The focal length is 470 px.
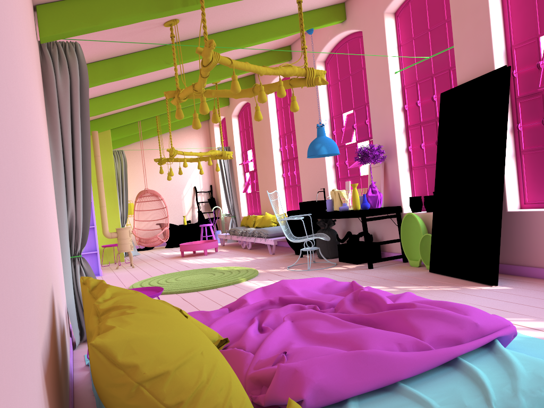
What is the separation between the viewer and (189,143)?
588 inches

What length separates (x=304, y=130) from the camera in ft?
30.5

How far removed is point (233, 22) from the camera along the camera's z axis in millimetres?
6517

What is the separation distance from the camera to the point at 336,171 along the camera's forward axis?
8710 mm

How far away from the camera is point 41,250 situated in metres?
1.71

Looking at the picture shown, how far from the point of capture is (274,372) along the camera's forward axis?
1923 mm

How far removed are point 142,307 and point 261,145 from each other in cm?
989

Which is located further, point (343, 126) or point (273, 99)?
point (273, 99)

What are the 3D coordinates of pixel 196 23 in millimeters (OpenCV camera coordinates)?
(-954, -2365, 5979)

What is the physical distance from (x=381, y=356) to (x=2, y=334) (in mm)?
1652

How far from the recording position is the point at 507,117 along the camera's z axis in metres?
4.75

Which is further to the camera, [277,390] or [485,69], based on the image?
[485,69]

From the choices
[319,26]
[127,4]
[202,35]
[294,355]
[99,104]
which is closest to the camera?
[294,355]

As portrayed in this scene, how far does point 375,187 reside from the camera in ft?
22.4

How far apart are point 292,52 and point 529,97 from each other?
5.32 metres

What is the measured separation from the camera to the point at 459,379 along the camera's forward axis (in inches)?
81.8

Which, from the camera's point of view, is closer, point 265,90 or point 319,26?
point 265,90

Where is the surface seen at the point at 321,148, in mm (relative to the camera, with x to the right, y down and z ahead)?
(752, -933, 7210)

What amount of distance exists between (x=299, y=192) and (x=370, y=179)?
302cm

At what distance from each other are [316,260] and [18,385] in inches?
286

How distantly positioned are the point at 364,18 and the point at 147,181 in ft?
30.0

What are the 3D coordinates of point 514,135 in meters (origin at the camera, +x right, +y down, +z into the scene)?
(2.68, -0.82, 5.21)

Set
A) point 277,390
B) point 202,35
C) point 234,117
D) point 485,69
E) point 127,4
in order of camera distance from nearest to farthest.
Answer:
point 277,390, point 127,4, point 485,69, point 202,35, point 234,117
